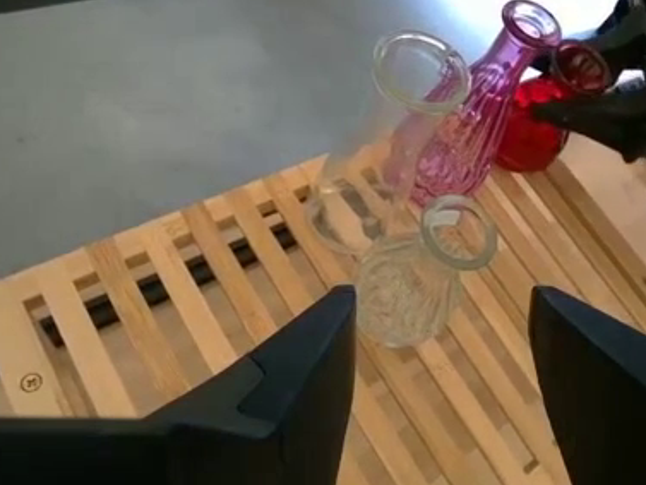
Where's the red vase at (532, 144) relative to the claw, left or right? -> Right
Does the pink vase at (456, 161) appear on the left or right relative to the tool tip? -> Right
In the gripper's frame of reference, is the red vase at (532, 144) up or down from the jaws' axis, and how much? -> Down: 38 mm
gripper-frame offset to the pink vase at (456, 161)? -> Right: 33 mm / down: 40 mm / forward: 264 mm
